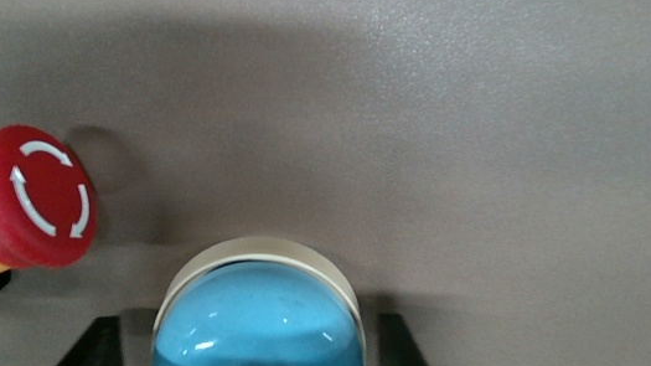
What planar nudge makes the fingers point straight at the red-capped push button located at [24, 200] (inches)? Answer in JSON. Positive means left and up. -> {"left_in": 2, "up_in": 2}
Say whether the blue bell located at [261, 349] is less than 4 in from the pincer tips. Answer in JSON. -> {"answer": true}
